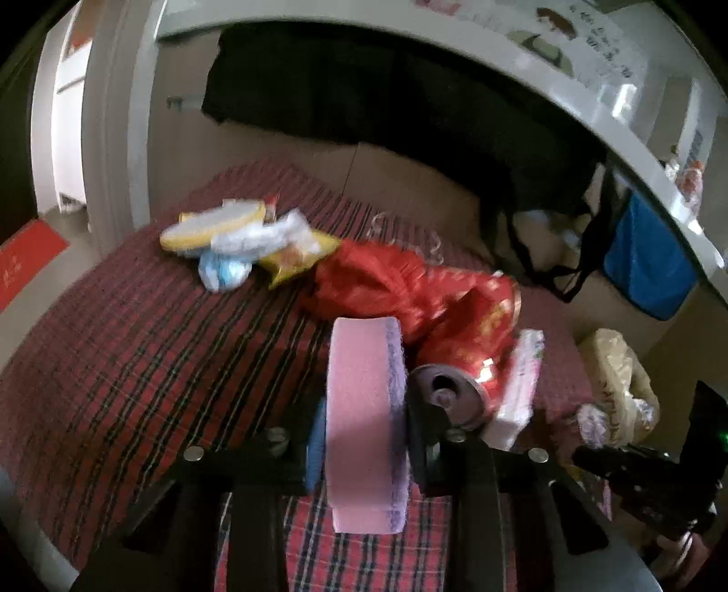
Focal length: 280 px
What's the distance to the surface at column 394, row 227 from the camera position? 39.8 cm
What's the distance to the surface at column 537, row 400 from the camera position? 23.1 cm
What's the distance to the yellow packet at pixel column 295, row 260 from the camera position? 22.5 cm
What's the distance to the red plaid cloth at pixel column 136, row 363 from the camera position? 14.4 cm
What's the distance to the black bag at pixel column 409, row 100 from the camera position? 29.8 cm
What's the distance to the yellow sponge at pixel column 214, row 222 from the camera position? 20.5 cm
